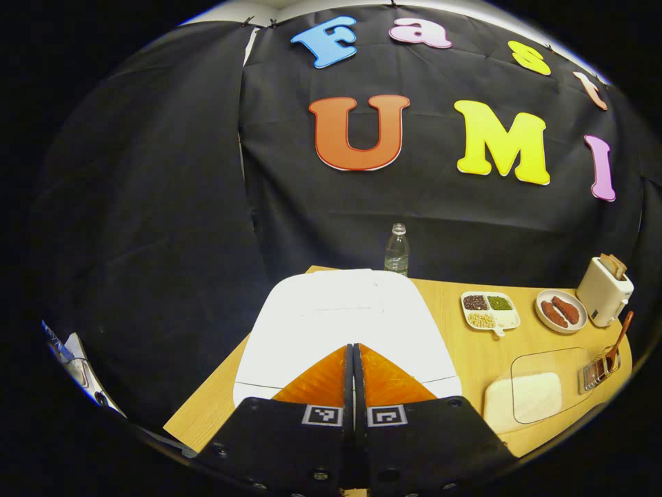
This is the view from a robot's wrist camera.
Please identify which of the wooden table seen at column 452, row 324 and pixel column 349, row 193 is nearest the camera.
the wooden table seen at column 452, row 324
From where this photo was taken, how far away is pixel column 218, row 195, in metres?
about 0.647 m
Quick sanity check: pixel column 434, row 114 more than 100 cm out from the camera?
no
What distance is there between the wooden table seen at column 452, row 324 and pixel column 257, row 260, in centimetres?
about 71.5 cm
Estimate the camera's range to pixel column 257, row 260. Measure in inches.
about 32.7 in
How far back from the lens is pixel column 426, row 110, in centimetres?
about 50.7 cm
